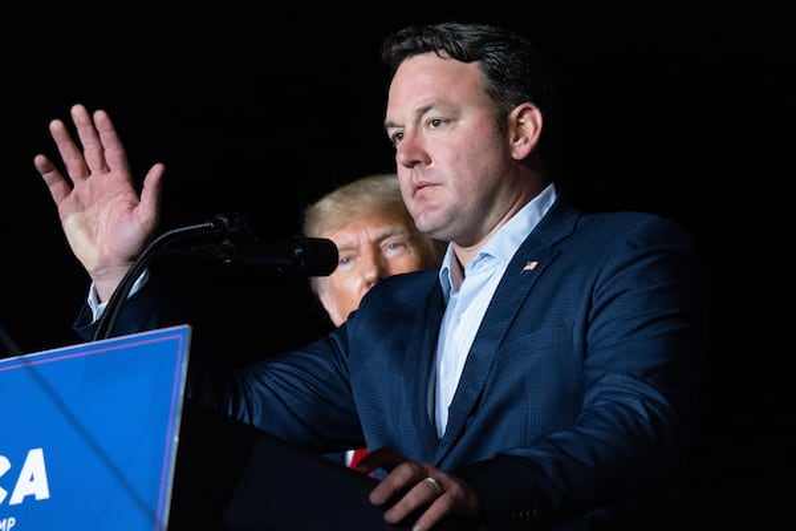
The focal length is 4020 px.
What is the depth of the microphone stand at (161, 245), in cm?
409.8
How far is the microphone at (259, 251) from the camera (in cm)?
411.0
